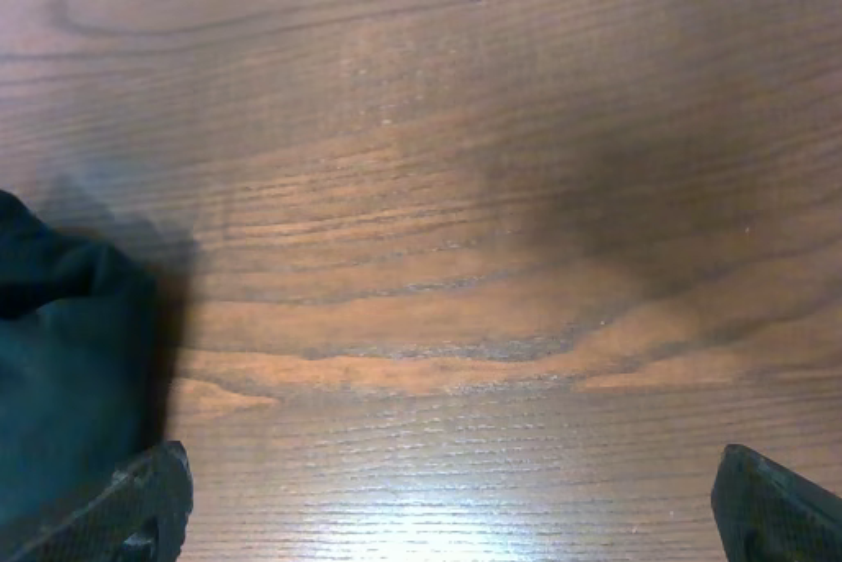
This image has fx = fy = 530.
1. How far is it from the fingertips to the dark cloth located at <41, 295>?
25.1 cm.
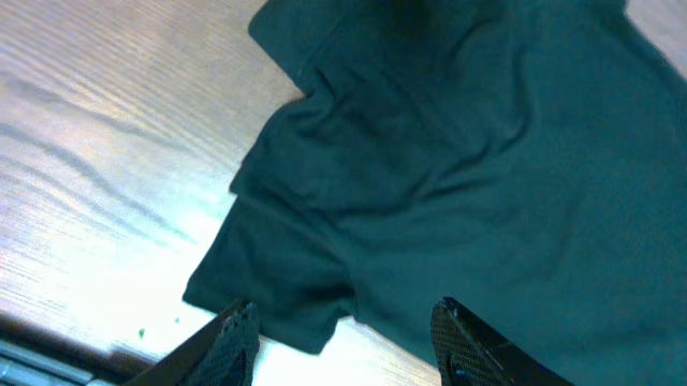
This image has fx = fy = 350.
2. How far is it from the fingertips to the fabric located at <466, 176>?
29.2 cm.
